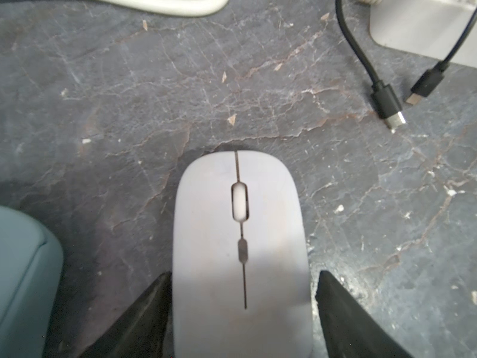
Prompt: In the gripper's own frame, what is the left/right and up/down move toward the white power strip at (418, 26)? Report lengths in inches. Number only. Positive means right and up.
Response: [3.9, 4.2]

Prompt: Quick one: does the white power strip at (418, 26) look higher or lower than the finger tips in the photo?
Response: Higher

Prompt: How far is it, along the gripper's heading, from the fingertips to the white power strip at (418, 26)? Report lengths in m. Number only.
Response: 0.072

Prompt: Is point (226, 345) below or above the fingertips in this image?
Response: Below

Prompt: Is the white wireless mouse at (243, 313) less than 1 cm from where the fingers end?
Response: No

